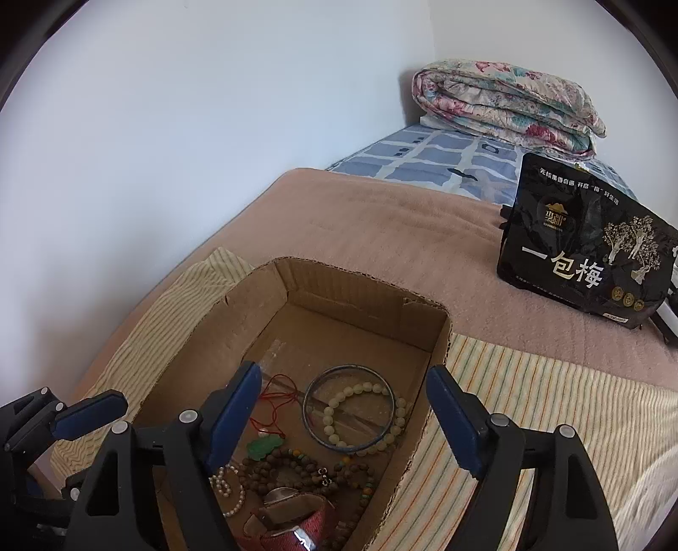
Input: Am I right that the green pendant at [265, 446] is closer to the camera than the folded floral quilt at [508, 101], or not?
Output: yes
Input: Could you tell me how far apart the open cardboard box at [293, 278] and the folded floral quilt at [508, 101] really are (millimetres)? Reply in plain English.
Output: The straight-line distance between the open cardboard box at [293, 278] and the folded floral quilt at [508, 101] is 946 mm.
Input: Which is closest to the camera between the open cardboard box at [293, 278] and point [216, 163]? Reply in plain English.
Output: Looking at the open cardboard box at [293, 278] and point [216, 163], the camera sits closer to the open cardboard box at [293, 278].
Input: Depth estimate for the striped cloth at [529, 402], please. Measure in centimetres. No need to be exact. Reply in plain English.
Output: The distance between the lens and the striped cloth at [529, 402] is 16 cm.
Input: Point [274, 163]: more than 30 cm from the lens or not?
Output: yes
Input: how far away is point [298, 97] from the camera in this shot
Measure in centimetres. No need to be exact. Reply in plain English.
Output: Relative to the camera, point [298, 97] sits at a depth of 43 cm.
